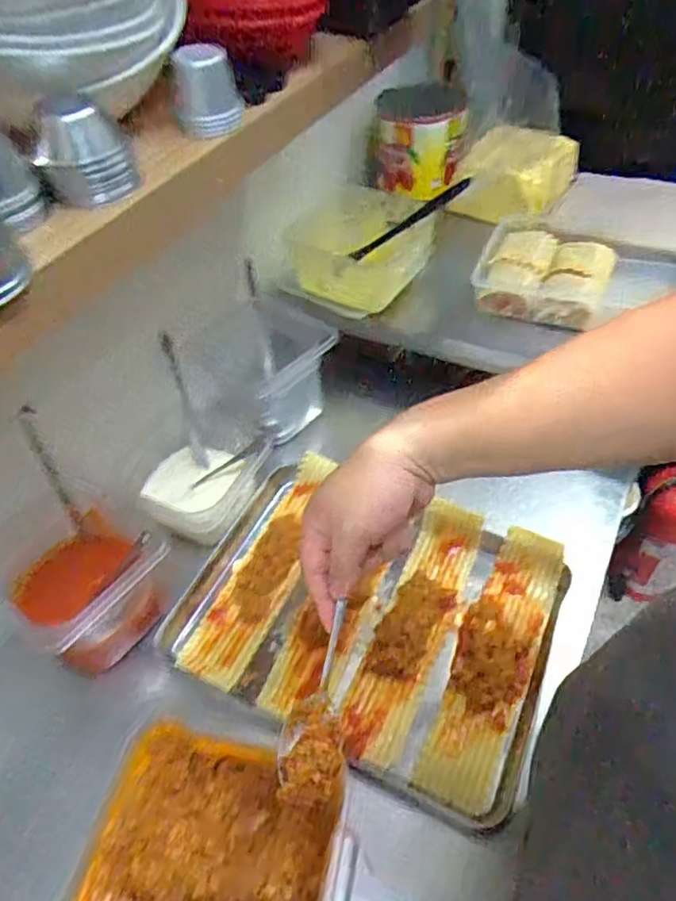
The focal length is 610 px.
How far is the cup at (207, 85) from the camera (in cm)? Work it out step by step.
Opposite edges: (207, 43), (207, 139)
Actual size ≈ 7.3 cm
Size in the image = 139 − 43 = 96 px
Distance from the camera = focal length × actual size / size in the image = 610 × 7.3 / 96 = 46.4 cm
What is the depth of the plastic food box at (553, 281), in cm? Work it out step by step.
Opposite edges: (481, 253), (603, 298)
Actual size ≈ 19.4 cm
Size in the image = √((603 − 481)² + (298 − 253)²) = 130 px
Distance from the camera = focal length × actual size / size in the image = 610 × 19.4 / 130 = 91.0 cm
